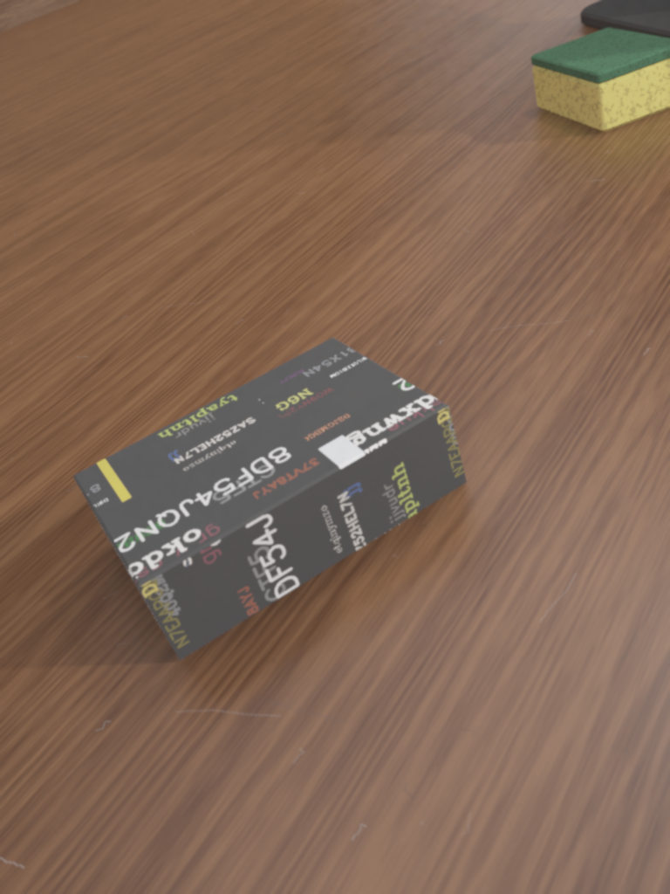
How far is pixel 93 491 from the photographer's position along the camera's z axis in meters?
0.27

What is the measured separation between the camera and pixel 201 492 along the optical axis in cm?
25.3

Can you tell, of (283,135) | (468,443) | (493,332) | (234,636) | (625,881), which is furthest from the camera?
(283,135)

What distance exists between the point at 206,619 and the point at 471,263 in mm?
232

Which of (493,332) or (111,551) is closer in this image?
(111,551)

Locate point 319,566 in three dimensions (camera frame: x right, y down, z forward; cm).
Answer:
(-0.5, 3.6, 25.5)

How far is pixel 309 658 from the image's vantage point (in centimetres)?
23.2

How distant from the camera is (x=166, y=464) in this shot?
27.1cm

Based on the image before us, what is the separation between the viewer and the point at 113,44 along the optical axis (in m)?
1.49

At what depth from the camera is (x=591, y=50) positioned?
513 millimetres

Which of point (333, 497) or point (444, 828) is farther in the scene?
point (333, 497)

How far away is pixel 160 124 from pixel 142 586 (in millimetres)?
723

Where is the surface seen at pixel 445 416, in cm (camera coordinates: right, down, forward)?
(3.3, -0.9, 25.7)

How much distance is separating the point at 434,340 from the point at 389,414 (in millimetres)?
102

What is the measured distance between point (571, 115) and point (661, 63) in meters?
0.06

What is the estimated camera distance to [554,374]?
12.16 inches

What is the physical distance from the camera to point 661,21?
610 millimetres
